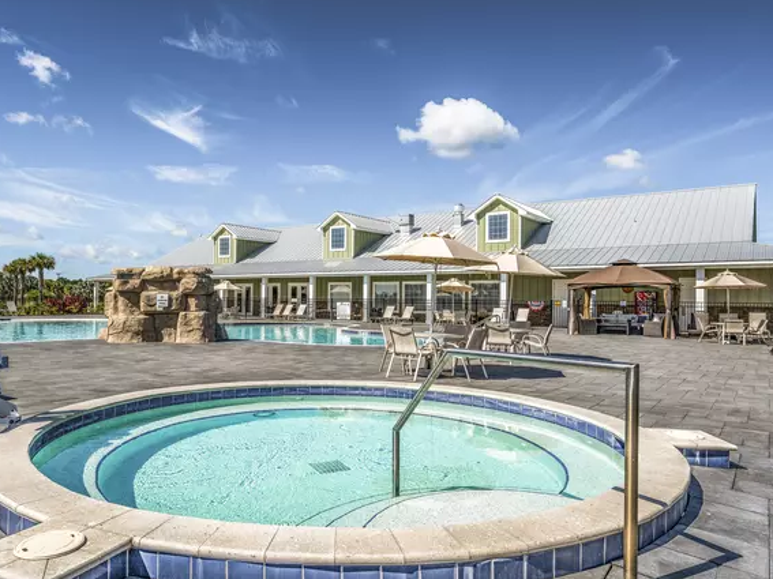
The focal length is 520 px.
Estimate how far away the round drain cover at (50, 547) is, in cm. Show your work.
Edges: (13, 553), (86, 536)
Physical size: about 32.2 cm
Size in the image = sqrt((86 - 13)^2 + (553 - 536)^2) = 75 px
Distance = focal length * physical size / size in the image = 520 * 32.2 / 75 = 223.3 cm
